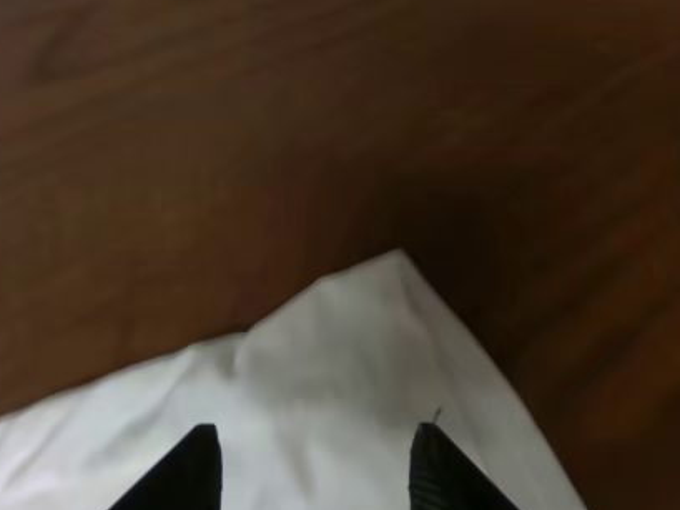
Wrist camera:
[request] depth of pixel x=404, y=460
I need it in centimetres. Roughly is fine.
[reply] 18 centimetres
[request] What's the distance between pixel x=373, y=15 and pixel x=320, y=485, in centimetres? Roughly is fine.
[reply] 20 centimetres
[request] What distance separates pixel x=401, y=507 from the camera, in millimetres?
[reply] 173 millimetres
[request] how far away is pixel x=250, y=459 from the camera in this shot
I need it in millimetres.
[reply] 188 millimetres
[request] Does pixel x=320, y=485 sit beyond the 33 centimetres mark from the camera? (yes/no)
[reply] No
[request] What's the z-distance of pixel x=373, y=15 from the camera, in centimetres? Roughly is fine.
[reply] 25 centimetres
